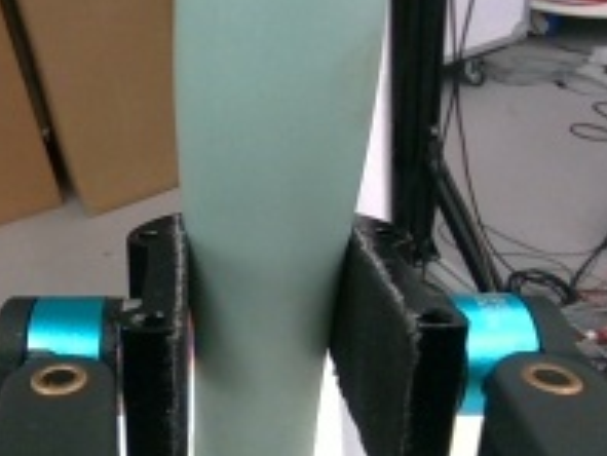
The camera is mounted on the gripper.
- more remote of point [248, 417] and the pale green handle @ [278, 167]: point [248, 417]
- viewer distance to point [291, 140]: 8.2 cm
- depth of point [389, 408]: 8.3 cm
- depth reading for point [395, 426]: 8.1 cm
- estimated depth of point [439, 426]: 7.9 cm
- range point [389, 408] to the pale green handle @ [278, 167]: 3.2 cm
